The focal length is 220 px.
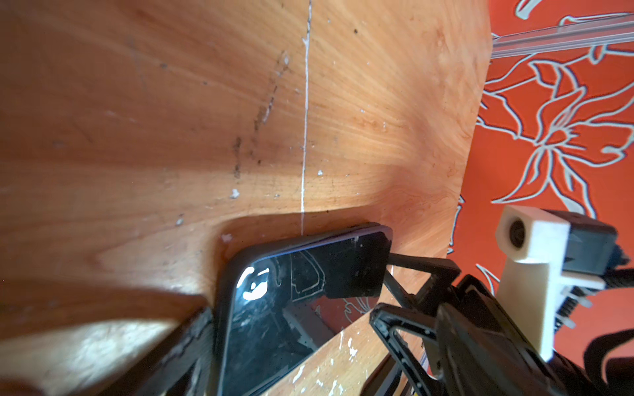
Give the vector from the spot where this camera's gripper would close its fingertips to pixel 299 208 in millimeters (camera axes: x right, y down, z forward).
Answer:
(-12, -42, 33)

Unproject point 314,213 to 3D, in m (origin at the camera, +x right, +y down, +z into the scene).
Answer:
(-0.005, 0.013, 0.139)

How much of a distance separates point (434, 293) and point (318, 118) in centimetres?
18.7

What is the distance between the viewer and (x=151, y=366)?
6.3 cm

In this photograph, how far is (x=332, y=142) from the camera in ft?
0.46

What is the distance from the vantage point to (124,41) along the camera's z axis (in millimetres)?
62

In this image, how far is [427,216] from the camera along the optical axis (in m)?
0.35

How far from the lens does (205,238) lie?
90mm

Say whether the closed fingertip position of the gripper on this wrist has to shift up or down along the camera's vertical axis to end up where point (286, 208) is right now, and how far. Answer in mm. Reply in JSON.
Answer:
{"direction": "up", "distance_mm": 42}

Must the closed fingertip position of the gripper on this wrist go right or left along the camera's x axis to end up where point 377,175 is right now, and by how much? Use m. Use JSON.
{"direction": "right", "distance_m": 0.049}

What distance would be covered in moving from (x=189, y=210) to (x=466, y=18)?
40.7 centimetres

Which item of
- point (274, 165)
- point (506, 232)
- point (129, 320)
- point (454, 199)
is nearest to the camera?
point (129, 320)

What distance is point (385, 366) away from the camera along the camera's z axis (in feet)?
1.02

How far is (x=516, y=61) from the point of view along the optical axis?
54.2 centimetres

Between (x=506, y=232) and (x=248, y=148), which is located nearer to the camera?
(x=248, y=148)

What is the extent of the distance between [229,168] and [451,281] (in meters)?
0.21

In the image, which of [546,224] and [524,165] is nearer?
[546,224]

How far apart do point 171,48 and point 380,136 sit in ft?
0.49

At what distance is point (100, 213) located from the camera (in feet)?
0.21

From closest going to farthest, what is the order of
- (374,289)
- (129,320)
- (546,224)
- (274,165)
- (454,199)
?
1. (129,320)
2. (274,165)
3. (546,224)
4. (374,289)
5. (454,199)

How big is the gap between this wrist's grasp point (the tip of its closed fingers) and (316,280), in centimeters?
3.9

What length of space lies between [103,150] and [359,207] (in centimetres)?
15.1

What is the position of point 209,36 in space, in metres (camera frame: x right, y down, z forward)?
(-0.039, -0.050, 0.077)

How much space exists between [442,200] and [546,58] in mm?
428

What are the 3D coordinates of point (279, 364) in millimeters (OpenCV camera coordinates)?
(-23, 87, 119)

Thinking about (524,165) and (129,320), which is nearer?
(129,320)

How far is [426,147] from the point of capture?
0.28 m
